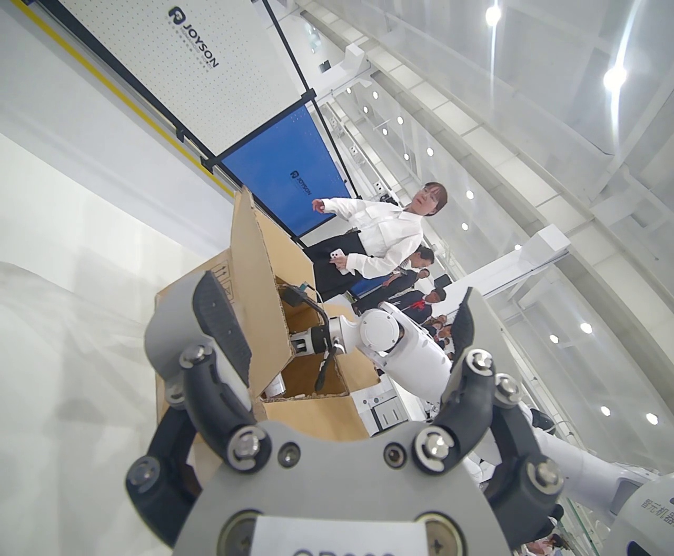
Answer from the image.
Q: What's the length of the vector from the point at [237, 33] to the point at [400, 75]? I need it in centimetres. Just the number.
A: 514.2
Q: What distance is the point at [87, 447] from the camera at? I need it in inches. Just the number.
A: 9.4
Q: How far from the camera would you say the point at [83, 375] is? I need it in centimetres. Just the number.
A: 27.0
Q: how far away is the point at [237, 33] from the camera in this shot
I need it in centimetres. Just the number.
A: 165.9
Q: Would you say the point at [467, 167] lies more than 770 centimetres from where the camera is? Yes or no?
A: No.
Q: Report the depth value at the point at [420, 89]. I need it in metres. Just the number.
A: 5.251
